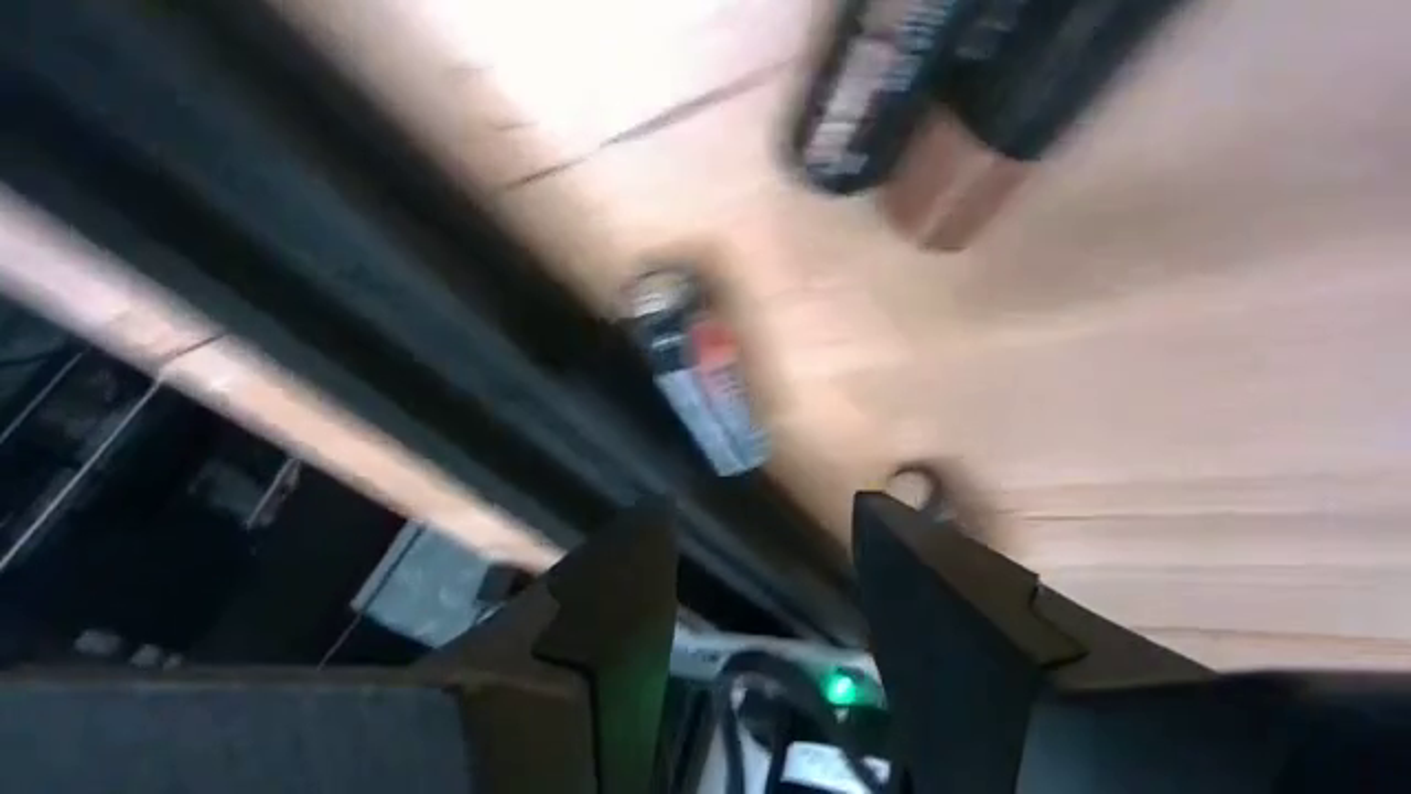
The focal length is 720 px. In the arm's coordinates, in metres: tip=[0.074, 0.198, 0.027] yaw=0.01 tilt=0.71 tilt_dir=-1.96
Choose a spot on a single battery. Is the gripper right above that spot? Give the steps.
Single battery: pixel (693, 369)
Where the gripper would land: (831, 346)
Gap right in the image ≈ -0.021 m
Gap up in the image ≈ 0.002 m
Image right, in the arm's axes = (cos(yaw), sin(yaw)) = (cos(0.01), sin(0.01)) = (1.000, 0.010)
Image up, in the arm's axes = (-sin(yaw), cos(yaw)) = (-0.010, 1.000)
Move = gap right × image right + gap up × image up = -0.021 × (1.000, 0.010) + 0.002 × (-0.010, 1.000) = (-0.021, 0.002) m
Goal = tip + move = (0.074, 0.198) + (-0.021, 0.002) = (0.053, 0.200) m
Distance to move = √((-0.021)² + 0.002²) = 0.021 m
Lined up (within 0.02 m)? 0.021 ≥ 0.02, so no
